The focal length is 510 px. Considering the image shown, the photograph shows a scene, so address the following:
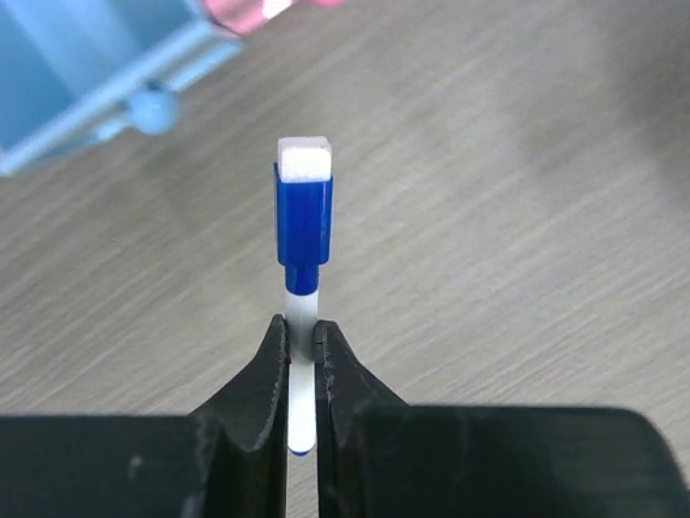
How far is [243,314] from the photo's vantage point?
0.244 metres

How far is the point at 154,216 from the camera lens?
0.224 metres

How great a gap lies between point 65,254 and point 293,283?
0.149 meters

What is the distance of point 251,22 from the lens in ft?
0.656

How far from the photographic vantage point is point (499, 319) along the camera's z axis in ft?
0.854

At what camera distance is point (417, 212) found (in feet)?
0.780

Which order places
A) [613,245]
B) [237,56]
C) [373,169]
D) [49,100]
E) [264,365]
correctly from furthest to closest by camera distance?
[613,245], [373,169], [237,56], [49,100], [264,365]

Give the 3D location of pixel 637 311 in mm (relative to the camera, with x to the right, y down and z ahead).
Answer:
(149, 27, 268)

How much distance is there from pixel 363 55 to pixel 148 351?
0.168m

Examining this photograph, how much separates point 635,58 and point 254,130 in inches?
6.60

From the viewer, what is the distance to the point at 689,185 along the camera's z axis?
9.81 inches

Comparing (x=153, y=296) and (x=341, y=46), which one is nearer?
(x=341, y=46)

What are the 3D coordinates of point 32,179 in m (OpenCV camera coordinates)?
(-0.135, -0.034, 0.213)

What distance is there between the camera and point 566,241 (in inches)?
9.88

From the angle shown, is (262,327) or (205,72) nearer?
(205,72)

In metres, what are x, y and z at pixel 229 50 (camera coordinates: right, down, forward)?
(-0.047, -0.084, 0.205)

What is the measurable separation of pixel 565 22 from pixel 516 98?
35 mm

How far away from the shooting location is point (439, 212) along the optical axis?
23.9 centimetres

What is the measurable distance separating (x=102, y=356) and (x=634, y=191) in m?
0.266

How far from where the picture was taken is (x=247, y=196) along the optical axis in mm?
226

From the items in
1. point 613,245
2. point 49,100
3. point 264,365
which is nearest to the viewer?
point 264,365

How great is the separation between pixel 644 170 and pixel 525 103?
68 millimetres

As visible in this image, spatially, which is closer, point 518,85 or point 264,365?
point 264,365
